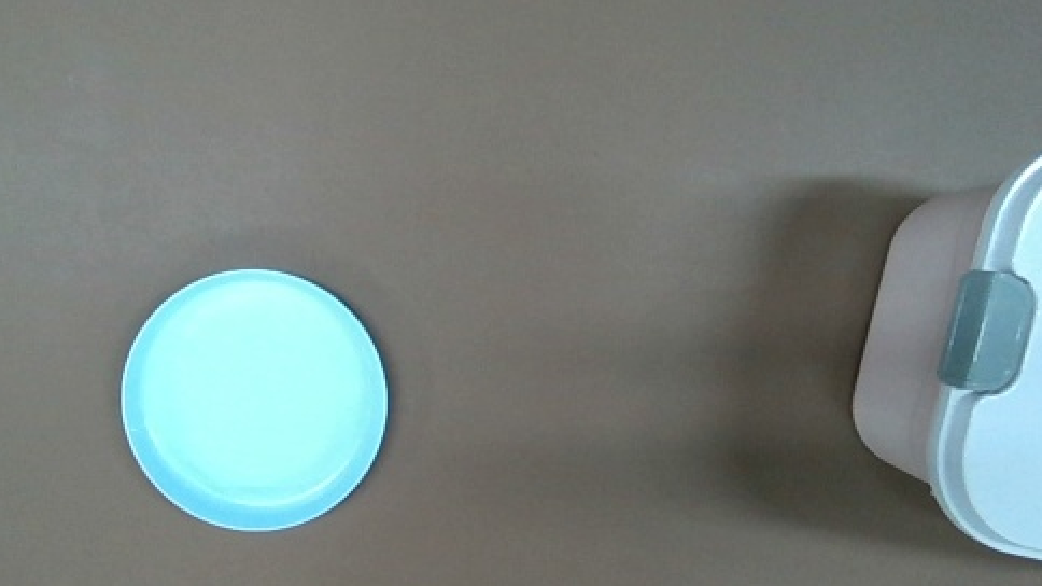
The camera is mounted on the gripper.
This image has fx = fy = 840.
Seen from the camera, the light blue plate lies at a depth of 59.7 cm.
For the light blue plate, the width is 18.6 cm.
